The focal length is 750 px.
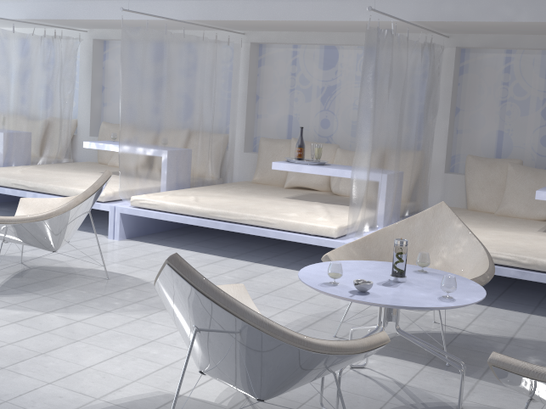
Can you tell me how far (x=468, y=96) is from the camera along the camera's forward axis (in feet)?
23.5

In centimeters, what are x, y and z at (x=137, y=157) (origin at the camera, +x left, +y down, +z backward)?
(120, -42, -668)

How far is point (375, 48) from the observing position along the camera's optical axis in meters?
5.35

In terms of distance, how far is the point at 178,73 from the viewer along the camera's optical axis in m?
7.03

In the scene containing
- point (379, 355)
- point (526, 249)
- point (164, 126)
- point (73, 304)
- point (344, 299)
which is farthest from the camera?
point (164, 126)

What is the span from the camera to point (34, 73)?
836cm

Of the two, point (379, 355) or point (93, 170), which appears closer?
point (379, 355)

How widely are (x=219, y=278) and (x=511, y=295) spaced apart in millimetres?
2111

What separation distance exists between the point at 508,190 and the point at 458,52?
1.41 m

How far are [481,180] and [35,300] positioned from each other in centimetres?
416

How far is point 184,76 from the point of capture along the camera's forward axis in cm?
716

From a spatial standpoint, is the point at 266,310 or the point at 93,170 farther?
the point at 93,170

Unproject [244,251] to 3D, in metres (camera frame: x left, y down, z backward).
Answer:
(0.24, 0.40, -6.41)

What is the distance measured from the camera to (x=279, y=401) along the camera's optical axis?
331 centimetres

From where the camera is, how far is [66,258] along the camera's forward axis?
18.8 ft

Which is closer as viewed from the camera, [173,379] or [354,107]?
[173,379]

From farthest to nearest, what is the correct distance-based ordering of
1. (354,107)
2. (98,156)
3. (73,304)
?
(98,156), (354,107), (73,304)

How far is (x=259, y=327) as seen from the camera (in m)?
2.53

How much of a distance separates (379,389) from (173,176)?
4.08 m

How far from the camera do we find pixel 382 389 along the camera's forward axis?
353 cm

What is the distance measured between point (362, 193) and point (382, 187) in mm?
529

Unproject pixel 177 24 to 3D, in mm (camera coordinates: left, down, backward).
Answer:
(978, -1854, -7676)

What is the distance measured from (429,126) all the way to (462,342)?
2.79m
